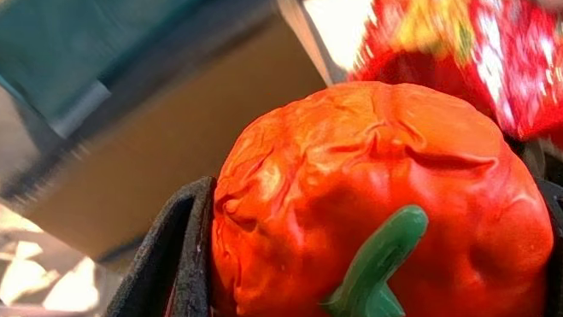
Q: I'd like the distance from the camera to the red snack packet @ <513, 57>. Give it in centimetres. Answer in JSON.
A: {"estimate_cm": 32.0}
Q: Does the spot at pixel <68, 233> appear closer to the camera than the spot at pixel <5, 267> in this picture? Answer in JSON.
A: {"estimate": true}
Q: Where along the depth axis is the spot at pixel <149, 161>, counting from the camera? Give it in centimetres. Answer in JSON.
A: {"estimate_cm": 46.5}
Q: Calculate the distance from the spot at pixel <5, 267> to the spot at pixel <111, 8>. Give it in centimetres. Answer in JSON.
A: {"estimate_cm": 37.5}
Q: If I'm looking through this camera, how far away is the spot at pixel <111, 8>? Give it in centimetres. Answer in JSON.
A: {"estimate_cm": 41.3}
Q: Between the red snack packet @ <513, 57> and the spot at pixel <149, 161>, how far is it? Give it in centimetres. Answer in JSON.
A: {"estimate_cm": 28.9}
